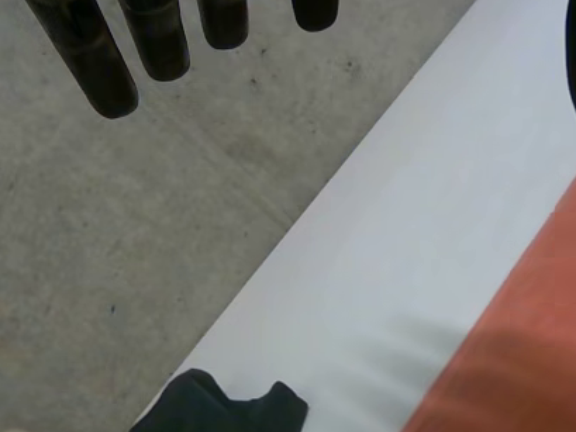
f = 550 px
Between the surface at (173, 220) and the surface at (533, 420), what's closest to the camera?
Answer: That would be the surface at (533, 420).
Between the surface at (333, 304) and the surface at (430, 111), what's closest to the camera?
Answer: That would be the surface at (333, 304).
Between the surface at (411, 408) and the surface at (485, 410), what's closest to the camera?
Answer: That would be the surface at (485, 410).
